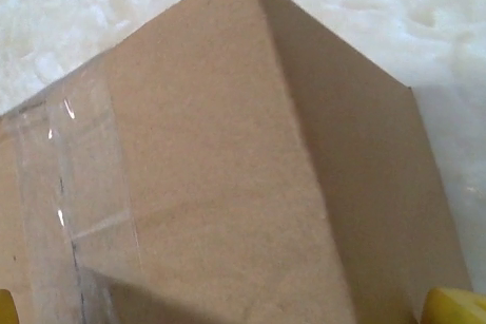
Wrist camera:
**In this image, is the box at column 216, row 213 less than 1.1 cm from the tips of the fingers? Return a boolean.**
false

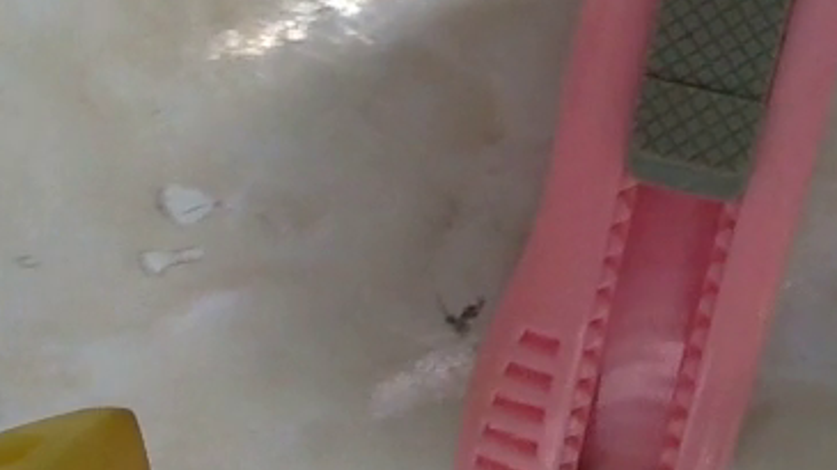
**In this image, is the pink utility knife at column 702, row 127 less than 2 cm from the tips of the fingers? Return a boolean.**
false

